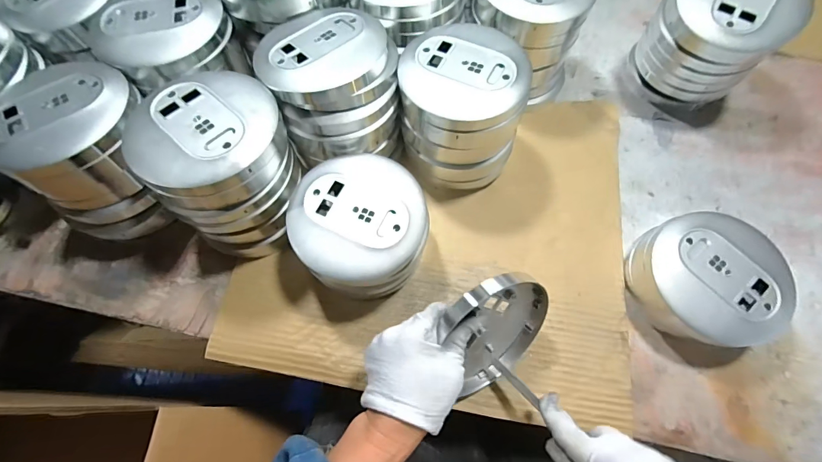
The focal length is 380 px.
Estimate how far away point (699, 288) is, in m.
0.37
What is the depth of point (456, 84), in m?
0.38
